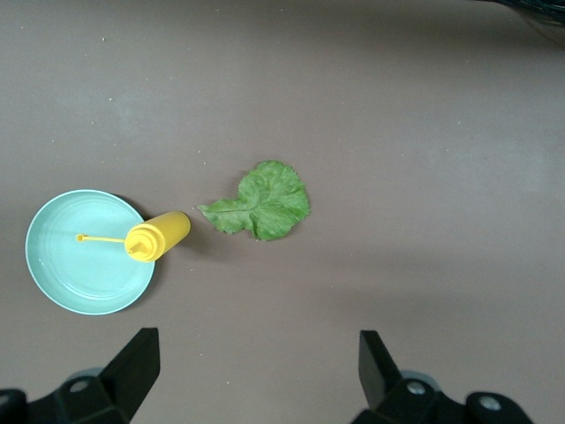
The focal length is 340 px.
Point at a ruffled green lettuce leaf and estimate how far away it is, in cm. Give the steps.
Location: (260, 201)
Edges: (224, 232), (300, 179)
Span in the image = sqrt((300 - 224)^2 + (232 - 179)^2) = 93 px
Actual span: about 14.8 cm
Depth = focal length * actual span / span in the image = 340 * 14.8 / 93 = 54.1 cm
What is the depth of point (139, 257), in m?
0.417
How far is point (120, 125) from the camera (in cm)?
53.0
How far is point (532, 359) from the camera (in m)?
0.589
